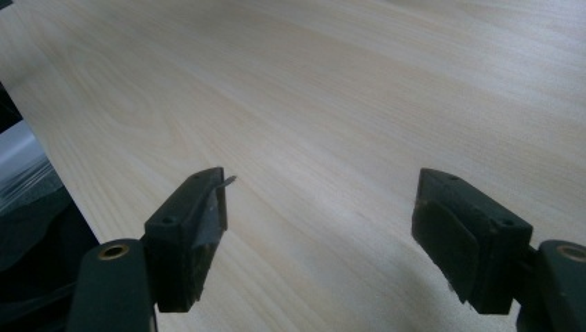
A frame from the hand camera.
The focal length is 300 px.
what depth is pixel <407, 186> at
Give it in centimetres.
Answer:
Around 13.9 centimetres.
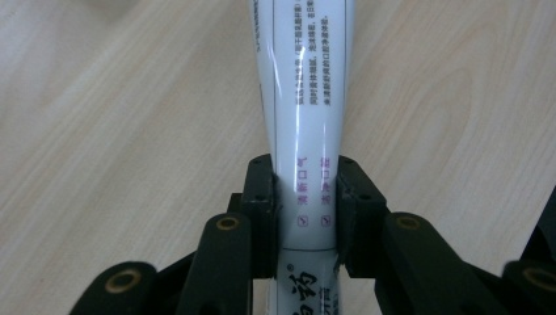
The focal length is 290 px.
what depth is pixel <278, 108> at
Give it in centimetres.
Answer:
Around 8.7 centimetres.
